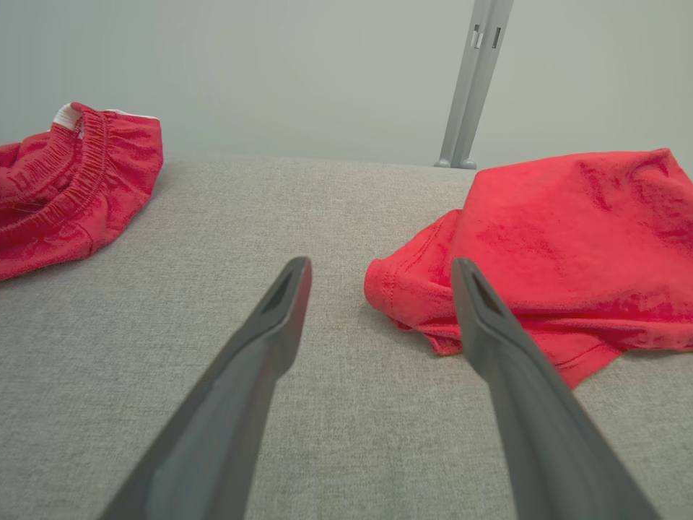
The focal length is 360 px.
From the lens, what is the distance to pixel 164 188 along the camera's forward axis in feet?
1.05

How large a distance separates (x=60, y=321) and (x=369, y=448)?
18.4 cm

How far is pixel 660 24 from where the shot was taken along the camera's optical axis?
58.7 cm

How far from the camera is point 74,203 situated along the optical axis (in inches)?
9.42

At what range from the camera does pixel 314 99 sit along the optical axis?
65.4 centimetres

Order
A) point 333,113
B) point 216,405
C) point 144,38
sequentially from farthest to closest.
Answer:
point 333,113 → point 144,38 → point 216,405

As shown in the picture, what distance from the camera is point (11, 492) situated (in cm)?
14.5

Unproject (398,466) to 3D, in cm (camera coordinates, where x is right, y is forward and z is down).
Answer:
(2.4, 15.9, 9.3)

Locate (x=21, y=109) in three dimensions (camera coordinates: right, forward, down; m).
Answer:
(-0.542, 0.590, -0.251)

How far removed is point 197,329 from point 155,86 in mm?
573

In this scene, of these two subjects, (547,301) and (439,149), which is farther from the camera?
(439,149)

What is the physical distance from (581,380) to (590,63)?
2.360 ft

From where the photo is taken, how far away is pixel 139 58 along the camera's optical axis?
0.57 m

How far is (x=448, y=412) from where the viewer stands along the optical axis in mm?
177

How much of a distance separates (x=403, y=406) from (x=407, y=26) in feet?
2.09

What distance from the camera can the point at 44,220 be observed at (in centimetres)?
22.7

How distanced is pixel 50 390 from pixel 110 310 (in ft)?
0.16

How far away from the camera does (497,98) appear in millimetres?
681

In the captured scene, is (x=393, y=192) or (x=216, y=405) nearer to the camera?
(x=216, y=405)

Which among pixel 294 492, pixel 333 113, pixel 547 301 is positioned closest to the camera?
pixel 294 492

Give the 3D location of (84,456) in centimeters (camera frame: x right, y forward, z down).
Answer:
(-11.3, 15.6, 8.4)

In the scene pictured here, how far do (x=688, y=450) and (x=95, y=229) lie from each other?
369mm

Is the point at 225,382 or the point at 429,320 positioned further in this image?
the point at 429,320
